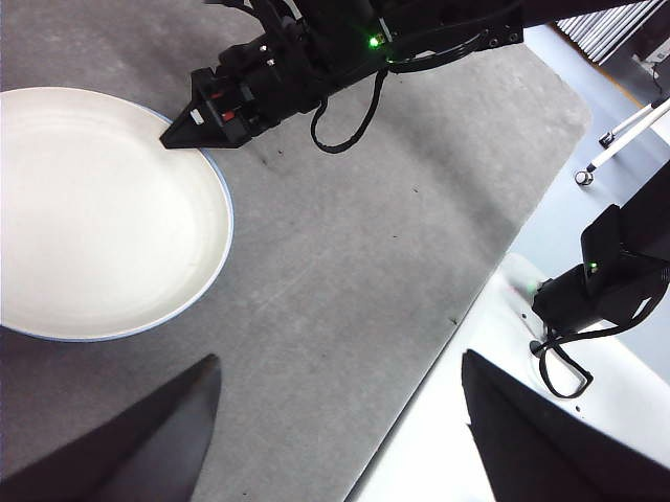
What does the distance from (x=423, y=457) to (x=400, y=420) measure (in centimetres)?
3.3

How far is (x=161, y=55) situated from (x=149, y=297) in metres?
0.284

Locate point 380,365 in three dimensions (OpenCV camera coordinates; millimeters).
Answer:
(33, 100, 418)

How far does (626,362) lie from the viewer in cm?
56.2

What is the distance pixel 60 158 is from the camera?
0.344 meters

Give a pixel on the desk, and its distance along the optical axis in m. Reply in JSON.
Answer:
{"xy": [345, 241], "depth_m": 0.471}

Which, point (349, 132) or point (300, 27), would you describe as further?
point (349, 132)

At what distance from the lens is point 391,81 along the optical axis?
0.642 metres

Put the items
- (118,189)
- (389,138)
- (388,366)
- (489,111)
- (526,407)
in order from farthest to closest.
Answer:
(489,111) > (389,138) > (388,366) > (118,189) > (526,407)

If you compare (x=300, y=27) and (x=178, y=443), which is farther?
(x=300, y=27)

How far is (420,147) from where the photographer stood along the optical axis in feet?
1.966

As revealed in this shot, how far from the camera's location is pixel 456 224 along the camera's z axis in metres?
0.557

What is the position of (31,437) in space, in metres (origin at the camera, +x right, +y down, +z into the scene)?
(-0.188, 0.113, 0.287)

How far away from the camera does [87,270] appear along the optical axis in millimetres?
326

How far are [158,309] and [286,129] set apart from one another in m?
0.261

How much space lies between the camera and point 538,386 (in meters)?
0.485

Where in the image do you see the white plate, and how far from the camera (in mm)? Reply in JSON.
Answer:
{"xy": [95, 209], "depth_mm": 347}

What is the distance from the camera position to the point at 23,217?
322mm

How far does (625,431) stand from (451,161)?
363 millimetres
